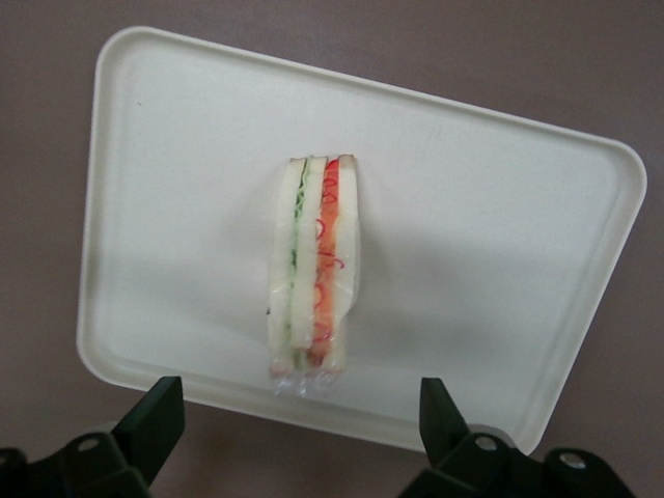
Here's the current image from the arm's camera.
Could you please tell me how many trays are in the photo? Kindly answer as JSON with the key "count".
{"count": 1}
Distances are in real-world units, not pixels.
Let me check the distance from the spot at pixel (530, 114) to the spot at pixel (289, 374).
23.0 cm
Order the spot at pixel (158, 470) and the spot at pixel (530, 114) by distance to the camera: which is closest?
The spot at pixel (158, 470)
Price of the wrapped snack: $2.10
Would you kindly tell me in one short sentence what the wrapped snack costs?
The wrapped snack costs $2.10.
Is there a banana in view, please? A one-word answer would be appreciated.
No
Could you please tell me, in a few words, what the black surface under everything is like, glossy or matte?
It's brownish, not black, and looks matte.
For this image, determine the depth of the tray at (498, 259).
29.6 cm
